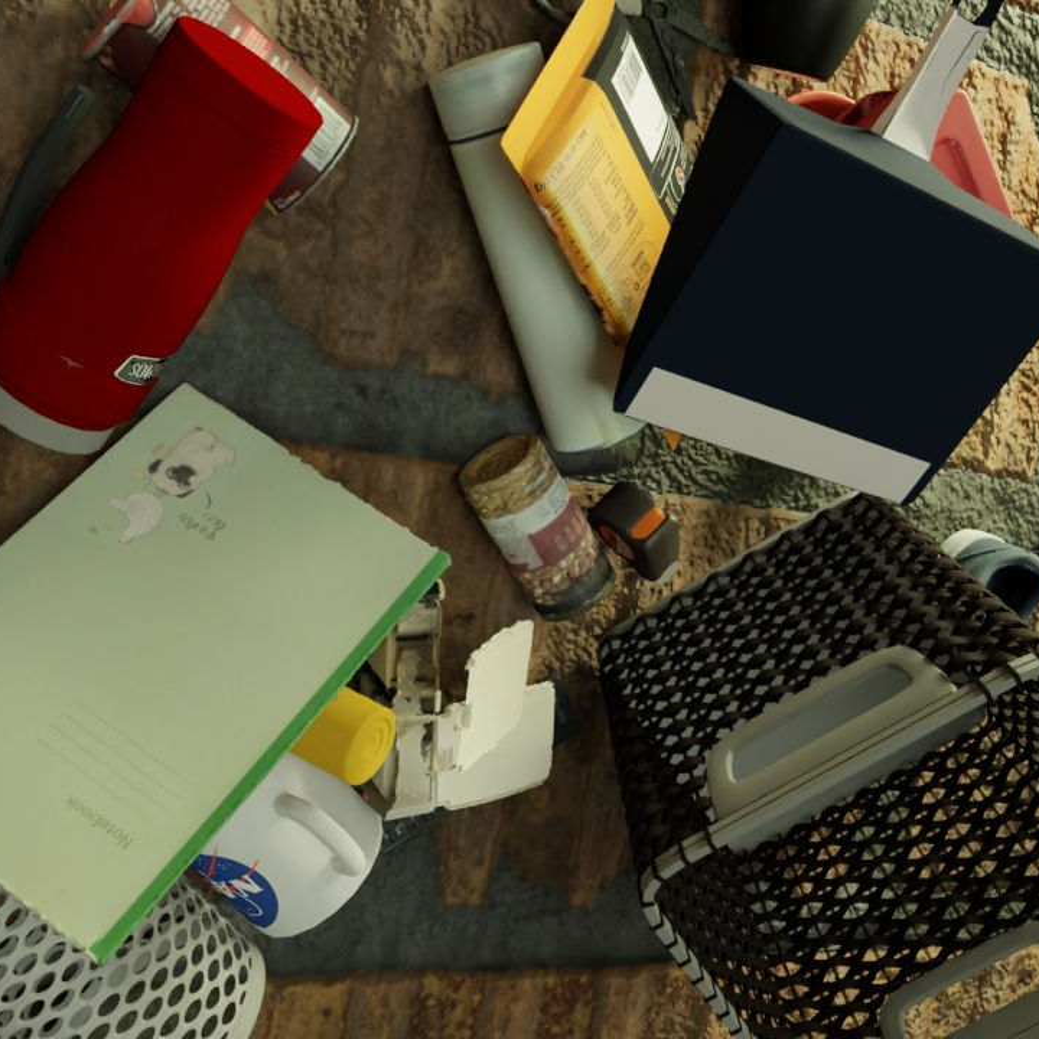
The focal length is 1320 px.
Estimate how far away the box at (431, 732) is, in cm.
72.8
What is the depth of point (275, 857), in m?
0.685
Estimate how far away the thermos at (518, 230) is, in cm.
76.7
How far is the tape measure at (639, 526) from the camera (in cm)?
83.8
